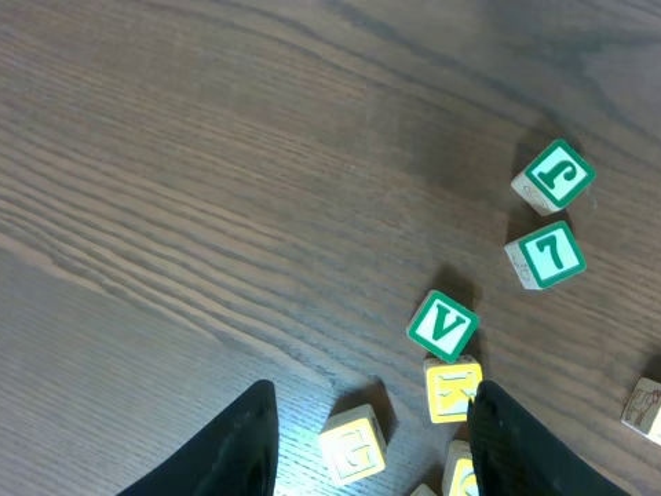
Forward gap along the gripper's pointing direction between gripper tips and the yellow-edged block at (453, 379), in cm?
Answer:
Around 11.7cm.
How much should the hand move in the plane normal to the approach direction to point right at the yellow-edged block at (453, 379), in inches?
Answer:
1.8in to the right / 3.9in down.
